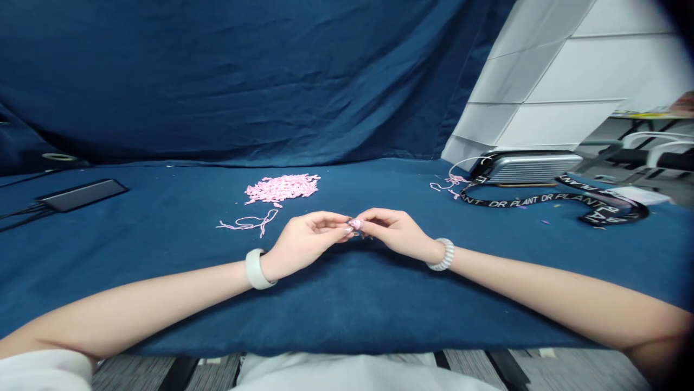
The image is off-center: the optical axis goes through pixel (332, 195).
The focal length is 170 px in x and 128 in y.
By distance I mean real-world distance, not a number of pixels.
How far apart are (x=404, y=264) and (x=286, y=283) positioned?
0.180m

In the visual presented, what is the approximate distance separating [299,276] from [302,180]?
13.19 inches

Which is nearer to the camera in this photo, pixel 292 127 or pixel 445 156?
pixel 292 127

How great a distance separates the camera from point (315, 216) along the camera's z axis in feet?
0.751

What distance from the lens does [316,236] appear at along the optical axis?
211mm

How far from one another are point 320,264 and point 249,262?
114 mm

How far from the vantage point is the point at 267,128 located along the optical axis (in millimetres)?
591

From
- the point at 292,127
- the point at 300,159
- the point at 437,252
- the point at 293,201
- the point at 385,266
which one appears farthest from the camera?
the point at 300,159

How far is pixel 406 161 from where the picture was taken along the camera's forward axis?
711 mm

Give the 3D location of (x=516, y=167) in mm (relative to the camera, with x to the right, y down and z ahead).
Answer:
(462, -92, 430)

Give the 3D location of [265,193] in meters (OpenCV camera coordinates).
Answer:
(-0.182, -0.004, 0.460)

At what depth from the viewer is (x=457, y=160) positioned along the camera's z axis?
2.105 feet

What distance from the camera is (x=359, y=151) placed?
65.8 cm

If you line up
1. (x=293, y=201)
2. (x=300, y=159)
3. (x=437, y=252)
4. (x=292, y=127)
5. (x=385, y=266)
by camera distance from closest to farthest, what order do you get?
(x=437, y=252) < (x=385, y=266) < (x=293, y=201) < (x=292, y=127) < (x=300, y=159)

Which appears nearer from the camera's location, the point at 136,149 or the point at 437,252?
the point at 437,252

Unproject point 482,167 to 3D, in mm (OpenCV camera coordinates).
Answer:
(406, -98, 465)

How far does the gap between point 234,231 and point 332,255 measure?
206mm

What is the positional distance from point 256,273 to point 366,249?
0.175m

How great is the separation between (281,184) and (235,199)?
128 millimetres

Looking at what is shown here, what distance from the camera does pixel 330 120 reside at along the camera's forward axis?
58.2 centimetres

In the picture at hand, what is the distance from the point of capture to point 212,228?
346mm

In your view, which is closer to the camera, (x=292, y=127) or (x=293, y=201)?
(x=293, y=201)

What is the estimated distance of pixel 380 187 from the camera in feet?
1.629
